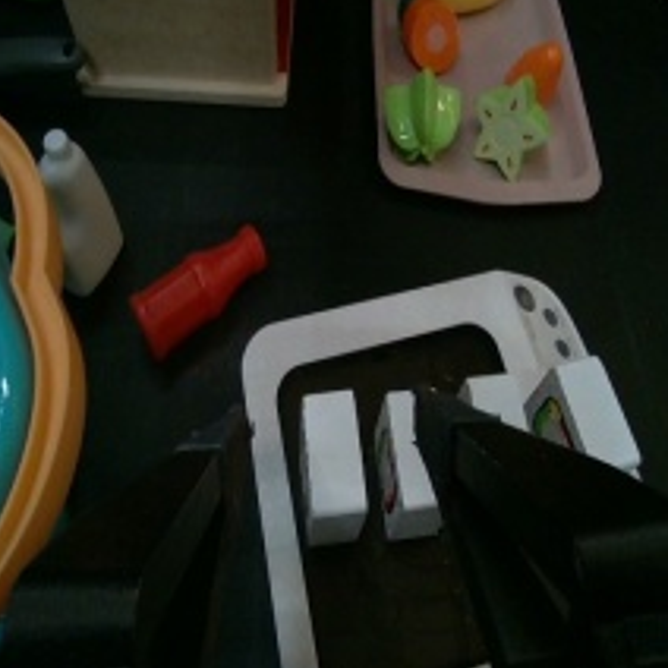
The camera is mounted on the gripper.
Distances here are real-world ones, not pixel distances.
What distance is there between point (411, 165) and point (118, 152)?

193 millimetres

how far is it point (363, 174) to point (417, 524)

190 millimetres

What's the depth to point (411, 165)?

326 millimetres

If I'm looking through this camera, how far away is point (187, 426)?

254 millimetres

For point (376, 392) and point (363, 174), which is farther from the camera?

Point (363, 174)

